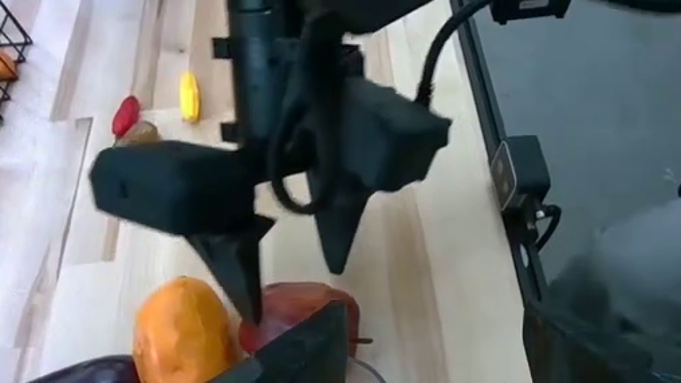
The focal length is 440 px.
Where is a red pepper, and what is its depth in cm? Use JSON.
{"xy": [128, 115], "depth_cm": 39.4}
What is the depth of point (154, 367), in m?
0.263
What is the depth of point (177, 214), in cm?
16.0
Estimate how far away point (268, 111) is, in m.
0.205
